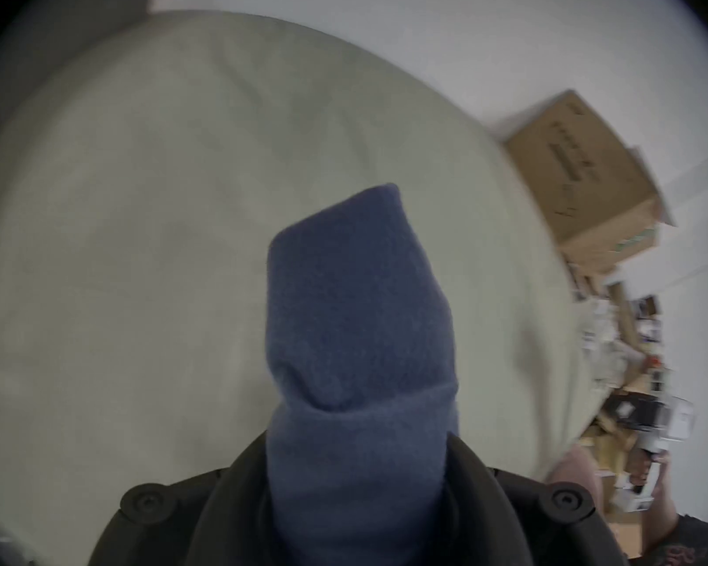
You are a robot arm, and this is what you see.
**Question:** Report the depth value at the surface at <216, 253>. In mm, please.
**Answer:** About 171 mm

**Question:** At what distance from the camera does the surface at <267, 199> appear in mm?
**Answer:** About 210 mm

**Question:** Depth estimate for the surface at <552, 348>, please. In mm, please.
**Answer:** About 402 mm

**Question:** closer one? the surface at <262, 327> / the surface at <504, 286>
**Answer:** The surface at <262, 327>

